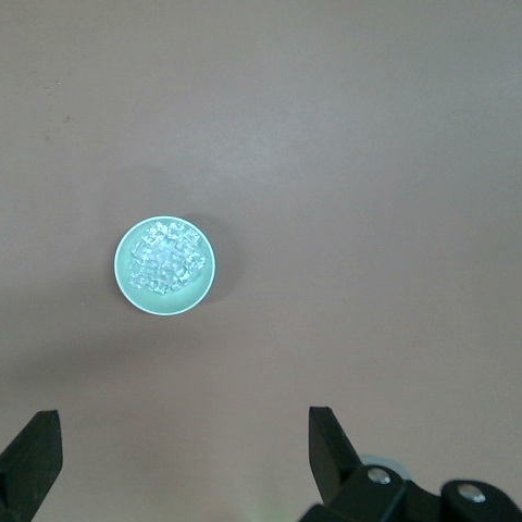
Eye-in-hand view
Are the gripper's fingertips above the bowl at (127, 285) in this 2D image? no
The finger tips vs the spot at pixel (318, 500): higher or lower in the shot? higher
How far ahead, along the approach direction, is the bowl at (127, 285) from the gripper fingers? 41.1 centimeters
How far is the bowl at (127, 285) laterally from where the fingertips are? 10.2 centimeters left
